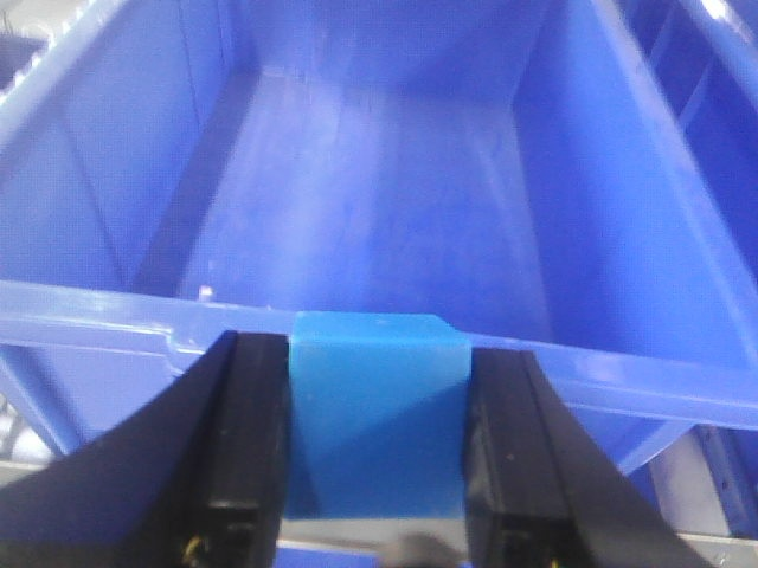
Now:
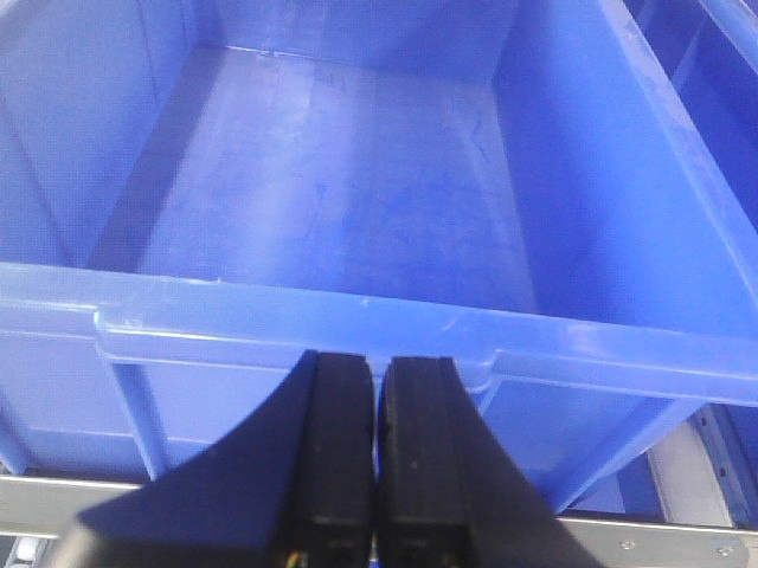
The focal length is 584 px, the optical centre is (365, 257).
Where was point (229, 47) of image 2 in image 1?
[263, 73]
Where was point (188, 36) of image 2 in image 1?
[225, 60]
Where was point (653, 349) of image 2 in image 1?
[646, 376]
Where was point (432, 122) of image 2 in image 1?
[454, 144]
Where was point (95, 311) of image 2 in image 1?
[167, 334]
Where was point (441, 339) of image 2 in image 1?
hidden
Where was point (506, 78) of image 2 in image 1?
[525, 103]
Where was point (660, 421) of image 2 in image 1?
[655, 438]
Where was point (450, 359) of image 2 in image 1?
moved
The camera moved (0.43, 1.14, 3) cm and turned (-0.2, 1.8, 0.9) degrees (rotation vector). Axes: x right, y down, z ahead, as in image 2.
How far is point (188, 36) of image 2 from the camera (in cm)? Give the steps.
In image 1: (225, 60)
Lens distortion: small
With the camera's turn undone = (225, 60) rotated by (0.2, -1.8, -0.9) degrees = (202, 58)
Shift in y = 58 - 36 = 22 px
Pixels from centre = 58 - 257 = -199 px
Depth = (focal length · move down - pixels from centre · move ahead) / shift = (584 · 1.14 - (-199) · 3) / 22 = (665.76 - (-597)) / 22 = 1262.76 / 22 = 57.4 cm
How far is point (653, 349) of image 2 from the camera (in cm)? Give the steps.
In image 1: (646, 376)
Lens distortion: small
With the camera's turn undone = (646, 376) rotated by (0.2, -1.8, -0.9) degrees = (625, 368)
Shift in x = 625 - 653 = -28 px
Pixels from centre = 625 - 365 = 260 px
Depth = (focal length · move right - pixels from centre · move ahead) / shift = (584 · 0.43 - 260 · 3) / (-28) = (251.12 - 780) / (-28) = -528.88 / (-28) = 18.9 cm
